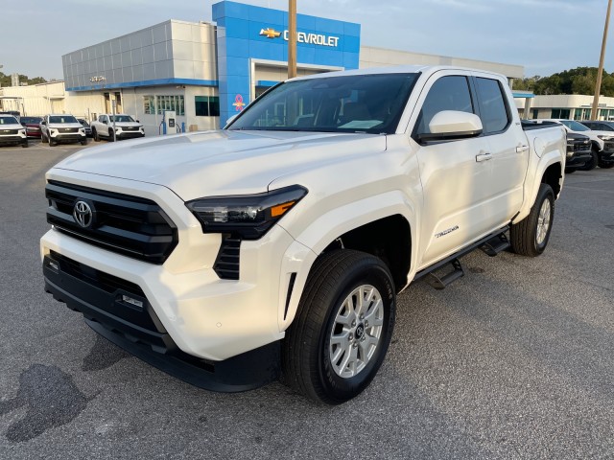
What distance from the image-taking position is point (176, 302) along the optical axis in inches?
84.5

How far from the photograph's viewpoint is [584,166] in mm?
17125

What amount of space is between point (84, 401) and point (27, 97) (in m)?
80.3

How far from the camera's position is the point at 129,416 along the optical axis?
8.91ft

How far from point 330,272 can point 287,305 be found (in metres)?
0.33

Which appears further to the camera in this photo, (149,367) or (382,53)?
(382,53)

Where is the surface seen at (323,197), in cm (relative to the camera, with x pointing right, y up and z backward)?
(8, 16, -243)

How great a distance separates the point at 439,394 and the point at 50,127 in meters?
28.0

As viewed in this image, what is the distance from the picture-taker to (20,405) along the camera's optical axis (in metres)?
2.80

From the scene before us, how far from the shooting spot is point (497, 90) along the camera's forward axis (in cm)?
470

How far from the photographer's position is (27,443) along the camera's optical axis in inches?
97.7

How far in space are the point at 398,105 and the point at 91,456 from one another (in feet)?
8.97

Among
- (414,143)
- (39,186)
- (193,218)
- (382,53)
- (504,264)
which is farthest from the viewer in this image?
(382,53)

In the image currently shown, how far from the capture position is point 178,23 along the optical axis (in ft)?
104

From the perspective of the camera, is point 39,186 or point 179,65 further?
point 179,65

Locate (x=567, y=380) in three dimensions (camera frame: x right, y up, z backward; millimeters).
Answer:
(1633, -947, -3076)

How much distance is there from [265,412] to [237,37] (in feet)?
104

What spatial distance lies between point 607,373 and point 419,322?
1310 mm

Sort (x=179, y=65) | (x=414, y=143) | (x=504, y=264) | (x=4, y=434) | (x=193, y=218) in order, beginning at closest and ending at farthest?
(x=193, y=218) < (x=4, y=434) < (x=414, y=143) < (x=504, y=264) < (x=179, y=65)

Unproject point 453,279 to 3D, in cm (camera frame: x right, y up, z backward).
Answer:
(111, -38, -373)

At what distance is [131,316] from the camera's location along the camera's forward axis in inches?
92.3

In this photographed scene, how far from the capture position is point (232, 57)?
31.4 m

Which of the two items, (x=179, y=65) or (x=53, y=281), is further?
(x=179, y=65)
